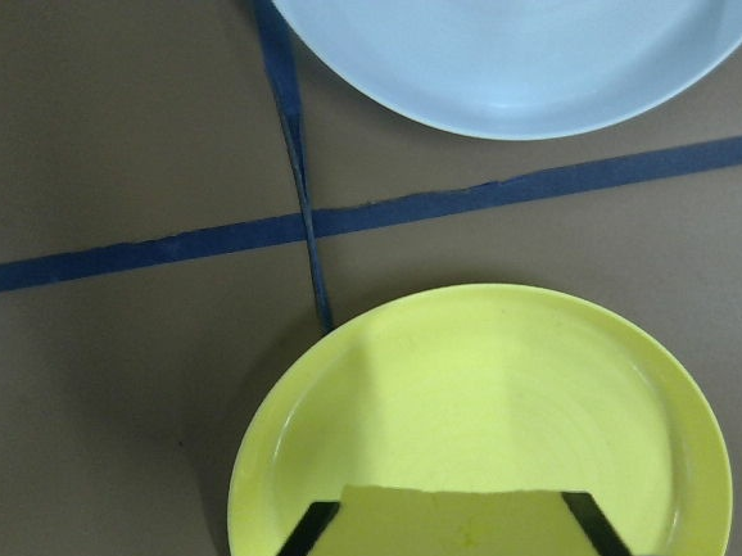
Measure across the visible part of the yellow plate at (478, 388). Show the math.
Actual size ≈ 18.0 cm
Edge pixels: (252, 421), (720, 437)
Apparent size = √((720 − 252)² + (437 − 421)²) = 468 px
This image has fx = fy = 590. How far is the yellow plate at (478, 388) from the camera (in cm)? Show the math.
Distance = focal length × actual size ÷ apparent size = 590 × 18.0 ÷ 468 = 22.7 cm
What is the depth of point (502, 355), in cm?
22.9
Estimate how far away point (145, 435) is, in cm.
23.9
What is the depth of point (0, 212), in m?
0.223
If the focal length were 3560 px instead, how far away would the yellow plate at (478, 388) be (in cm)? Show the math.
Distance = focal length × actual size ÷ apparent size = 3560 × 18.0 ÷ 468 = 136.9 cm
